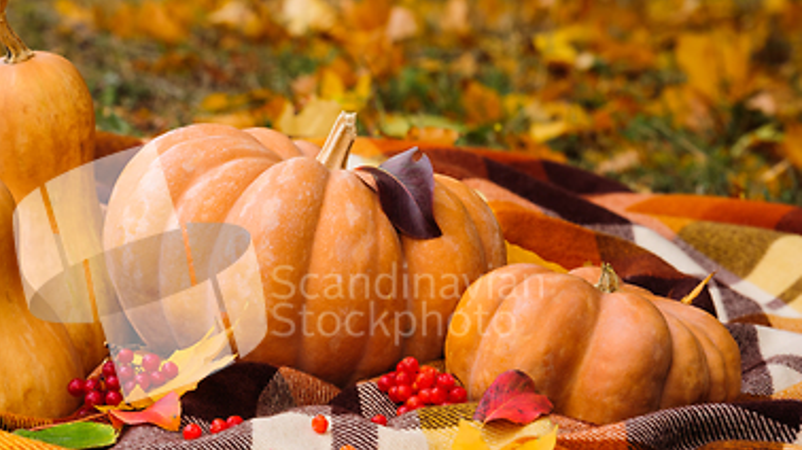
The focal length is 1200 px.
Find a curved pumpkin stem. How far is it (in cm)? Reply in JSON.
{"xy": [5, 26], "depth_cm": 82.9}
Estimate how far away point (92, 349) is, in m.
0.871
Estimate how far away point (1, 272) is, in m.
0.795
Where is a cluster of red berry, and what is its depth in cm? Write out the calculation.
Position in the image: (121, 378)
Opposite edges: (73, 395), (172, 361)
Size in the image = √((172 − 73)² + (395 − 361)²) = 105 px
Actual size ≈ 7.3 cm
Distance = focal length × actual size ÷ size in the image = 1200 × 7.3 ÷ 105 = 83.4 cm
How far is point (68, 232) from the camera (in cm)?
87.5
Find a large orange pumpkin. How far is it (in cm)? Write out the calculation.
Position in the image: (293, 247)
Opposite edges: (111, 209), (501, 264)
Size in the image = √((501 − 111)² + (264 − 209)²) = 394 px
Actual size ≈ 28.0 cm
Distance = focal length × actual size ÷ size in the image = 1200 × 28.0 ÷ 394 = 85.3 cm
